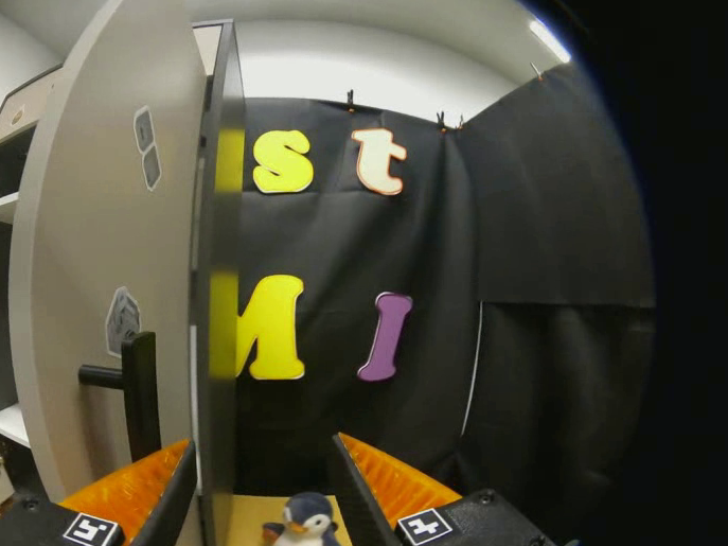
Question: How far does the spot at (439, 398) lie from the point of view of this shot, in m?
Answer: The spot at (439, 398) sits about 0.969 meters away.

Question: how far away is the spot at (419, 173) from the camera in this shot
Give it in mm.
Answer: The depth is 1019 millimeters.

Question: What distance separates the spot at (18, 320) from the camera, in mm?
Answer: 74 millimeters from the camera.

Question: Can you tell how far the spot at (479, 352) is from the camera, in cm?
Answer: The depth is 101.0 centimeters.

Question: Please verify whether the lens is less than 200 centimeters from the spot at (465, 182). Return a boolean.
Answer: True

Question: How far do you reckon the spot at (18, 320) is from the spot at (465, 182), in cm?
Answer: Looks like 119.1 centimeters.

